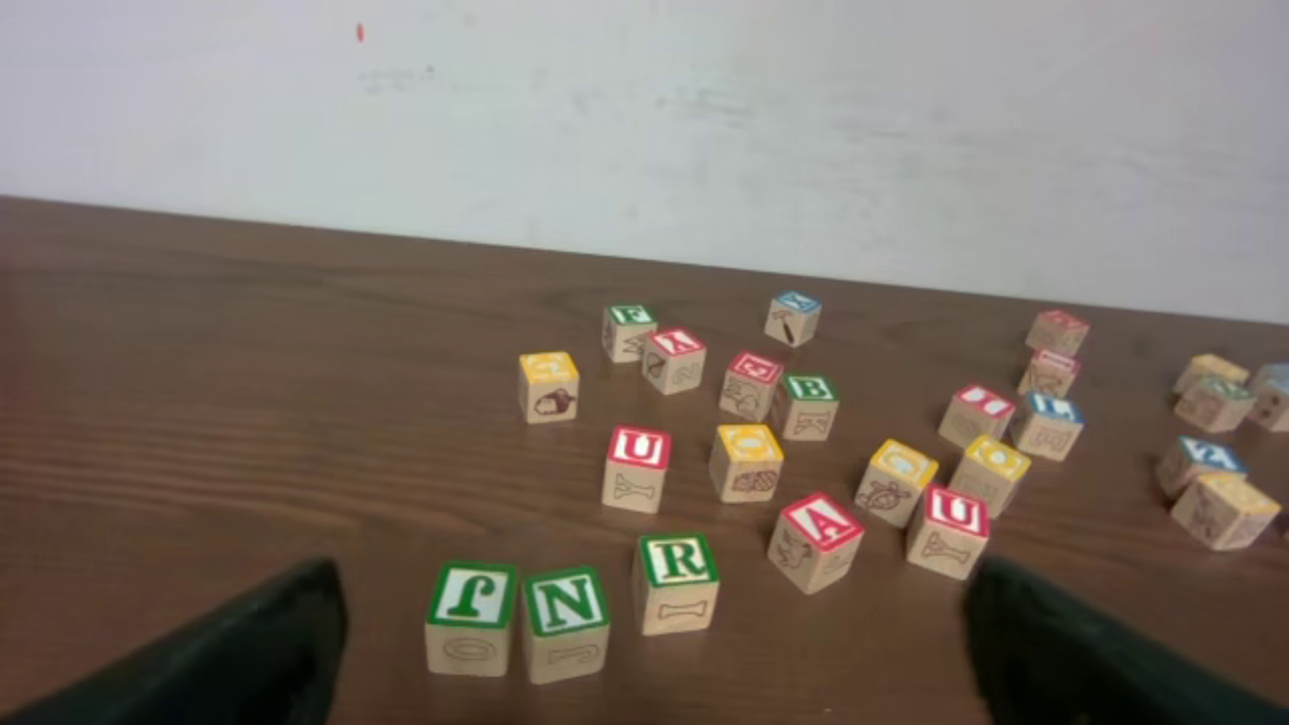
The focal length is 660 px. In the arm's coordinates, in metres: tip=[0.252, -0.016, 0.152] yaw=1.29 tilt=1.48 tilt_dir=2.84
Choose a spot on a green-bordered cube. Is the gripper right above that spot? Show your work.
Green-bordered cube: at (677, 576)
Going straight down, the gripper lands: below the picture
Offset right in the picture ≈ 0.032 m
Offset up in the picture ≈ 0.122 m
Picture right, in the arm's axes = (cos(yaw), sin(yaw)) = (cos(1.29), sin(1.29)) = (0.277, 0.961)
Picture up, in the arm's axes = (-sin(yaw), cos(yaw)) = (-0.961, 0.277)
Move = offset right × picture right + offset up × picture up = 0.032 × (0.277, 0.961) + 0.122 × (-0.961, 0.277) = (-0.108, 0.065) m
Goal = tip + move = (0.252, -0.016) + (-0.108, 0.065) = (0.144, 0.049) m
Distance to move = √((-0.108)² + 0.065²) = 0.126 m
Lined up (within 0.02 m)? 0.126 ≥ 0.02, so no
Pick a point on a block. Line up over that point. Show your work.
Block: at (472, 603)
Going straight down, the gripper lands: below the picture
Offset right in the picture ≈ -0.048 m
Offset up in the picture ≈ 0.101 m
Picture right, in the arm's axes = (cos(yaw), sin(yaw)) = (cos(1.29), sin(1.29)) = (0.277, 0.961)
Picture up, in the arm's axes = (-sin(yaw), cos(yaw)) = (-0.961, 0.277)
Move = offset right × picture right + offset up × picture up = -0.048 × (0.277, 0.961) + 0.101 × (-0.961, 0.277) = (-0.110, -0.018) m
Goal = tip + move = (0.252, -0.016) + (-0.110, -0.018) = (0.142, -0.034) m
Distance to move = √((-0.110)² + (-0.018)²) = 0.111 m
Lined up to begin with (within 0.02 m)? 0.111 ≥ 0.02, so no
